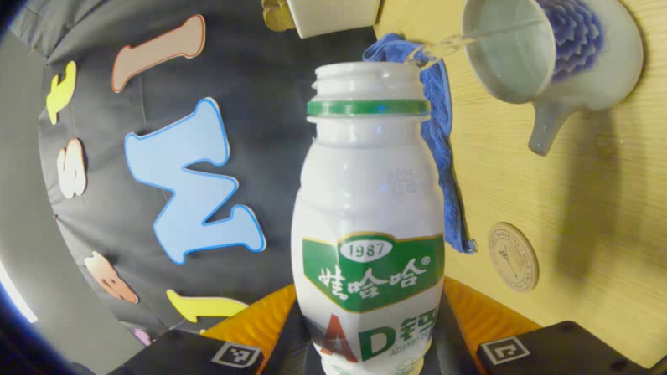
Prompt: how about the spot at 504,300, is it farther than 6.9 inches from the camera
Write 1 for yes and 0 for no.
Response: 1

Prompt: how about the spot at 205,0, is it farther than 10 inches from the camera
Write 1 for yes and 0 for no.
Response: 1

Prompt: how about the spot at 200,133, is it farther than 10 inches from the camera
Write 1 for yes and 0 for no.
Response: 1

